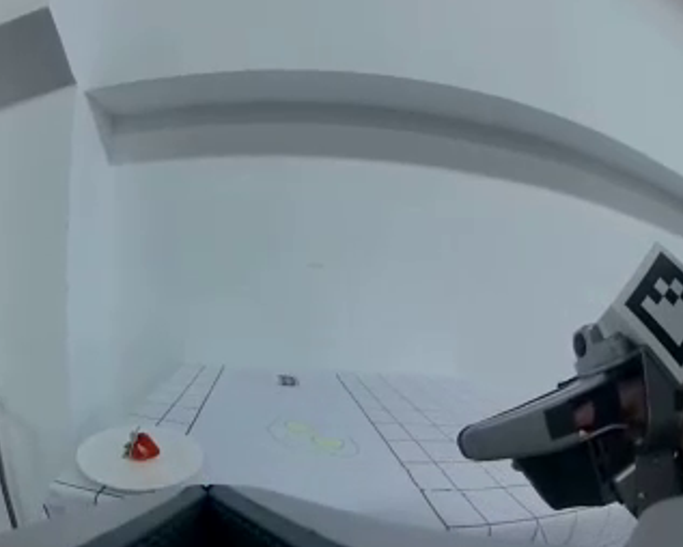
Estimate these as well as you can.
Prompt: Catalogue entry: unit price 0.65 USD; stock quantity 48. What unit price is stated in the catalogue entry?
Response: The stated unit price is 0.65 USD.

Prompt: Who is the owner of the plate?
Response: The photo cannot show that.

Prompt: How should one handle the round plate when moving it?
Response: It should be kept level and held by its rim so that nothing on it rolls off.

Prompt: what's the gap in depth from the spot at x=186, y=453 to the spot at x=315, y=274
Response: 0.549 m

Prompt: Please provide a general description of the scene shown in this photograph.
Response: The photograph shows a white work surface with black grid lines on both sides, set against pale walls. A white plate holding a red item with a green top stands at the left, and faint yellow markings appear near the middle of the surface. A dark mechanical gripper bearing a black-and-white square marker extends in from the right.

Prompt: please estimate depth for the white table at x=386, y=436
Response: 0.506 m

Prompt: How much larger is the depth of the small red strawberry at x=143, y=444 than that of the spot at x=477, y=442?
Response: 0.086 m

